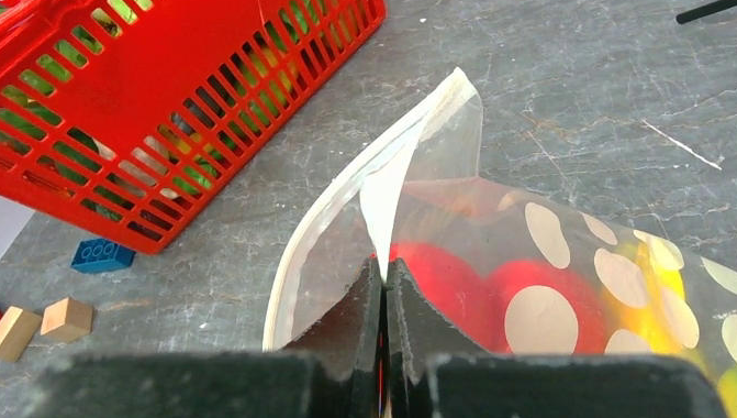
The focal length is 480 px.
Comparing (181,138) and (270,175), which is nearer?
(181,138)

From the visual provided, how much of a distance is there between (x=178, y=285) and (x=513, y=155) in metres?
0.337

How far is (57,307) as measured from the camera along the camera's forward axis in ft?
1.553

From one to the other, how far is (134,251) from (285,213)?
7.24 inches

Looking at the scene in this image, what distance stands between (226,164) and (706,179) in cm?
43.1

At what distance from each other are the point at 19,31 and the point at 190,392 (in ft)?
1.231

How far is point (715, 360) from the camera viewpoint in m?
0.261

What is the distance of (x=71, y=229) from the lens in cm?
58.8

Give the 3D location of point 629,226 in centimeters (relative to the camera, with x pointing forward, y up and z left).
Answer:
(32.6, -1.2, -18.5)

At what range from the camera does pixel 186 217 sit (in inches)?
19.38

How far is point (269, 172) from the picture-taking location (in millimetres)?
503

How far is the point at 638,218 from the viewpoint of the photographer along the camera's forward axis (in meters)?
0.327

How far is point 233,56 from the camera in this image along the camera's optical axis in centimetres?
45.5

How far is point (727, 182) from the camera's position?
31.7 centimetres

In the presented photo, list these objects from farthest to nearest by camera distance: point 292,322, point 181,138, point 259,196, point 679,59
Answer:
point 259,196 > point 181,138 > point 679,59 > point 292,322

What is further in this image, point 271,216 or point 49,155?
point 271,216

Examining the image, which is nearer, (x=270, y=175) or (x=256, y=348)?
(x=256, y=348)

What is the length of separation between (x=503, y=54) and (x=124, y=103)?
344 mm

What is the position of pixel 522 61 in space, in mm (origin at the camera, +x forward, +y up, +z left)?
(449, 142, -147)

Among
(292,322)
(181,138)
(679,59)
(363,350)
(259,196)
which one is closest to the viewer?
(363,350)

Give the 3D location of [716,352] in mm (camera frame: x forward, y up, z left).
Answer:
(263, -83, -202)

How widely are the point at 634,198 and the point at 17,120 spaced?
0.457m

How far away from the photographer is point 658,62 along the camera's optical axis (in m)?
0.389
